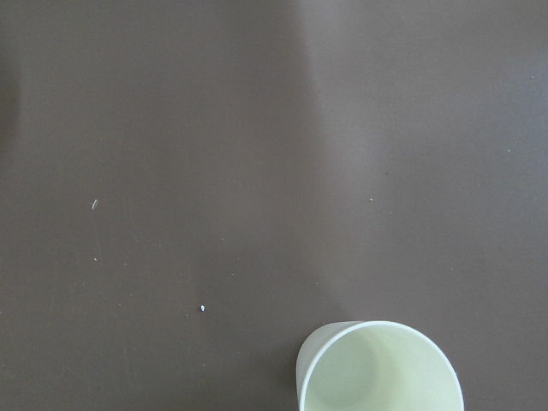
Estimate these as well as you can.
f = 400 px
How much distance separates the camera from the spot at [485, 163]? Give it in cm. Around 29.6 centimeters.
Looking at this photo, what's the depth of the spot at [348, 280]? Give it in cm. Around 27.1 centimeters.
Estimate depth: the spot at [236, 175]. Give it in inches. Around 11.0 inches.
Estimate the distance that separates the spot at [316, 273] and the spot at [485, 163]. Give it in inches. Around 6.0 inches.
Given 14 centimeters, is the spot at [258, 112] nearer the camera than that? No.
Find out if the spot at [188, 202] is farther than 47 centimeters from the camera No.
